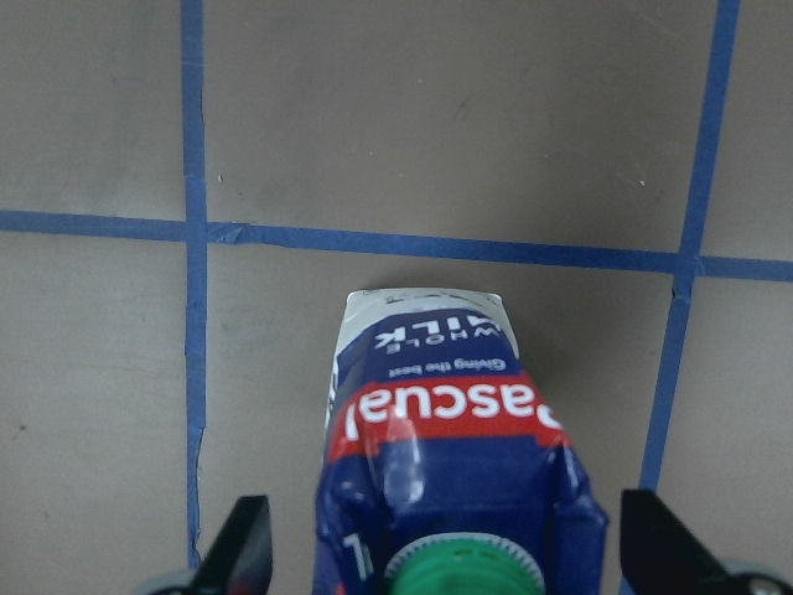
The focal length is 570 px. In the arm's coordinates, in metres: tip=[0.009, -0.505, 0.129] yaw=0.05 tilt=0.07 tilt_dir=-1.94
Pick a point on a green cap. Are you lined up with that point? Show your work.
Green cap: at (477, 563)
Where the gripper would land: (430, 372)
Offset right in the picture: about 0.004 m
Offset up in the picture: about 0.019 m, after correcting for the viewing angle (in raw pixels, the point is below the landing spot)
Picture right, in the arm's axes = (cos(yaw), sin(yaw)) = (cos(0.05), sin(0.05)) = (0.999, 0.050)
Picture up, in the arm's axes = (-sin(yaw), cos(yaw)) = (-0.050, 0.999)
Move = offset right * picture right + offset up * picture up = 0.004 * (0.999, 0.050) + 0.019 * (-0.050, 0.999) = (0.003, 0.019) m
New position = tip + move = (0.009, -0.505) + (0.003, 0.019) = (0.012, -0.486) m
Length of the move = sqrt(0.003^2 + 0.019^2) = 0.019 m
Lined up (within 0.02 m)? 0.019 < 0.02, so yes
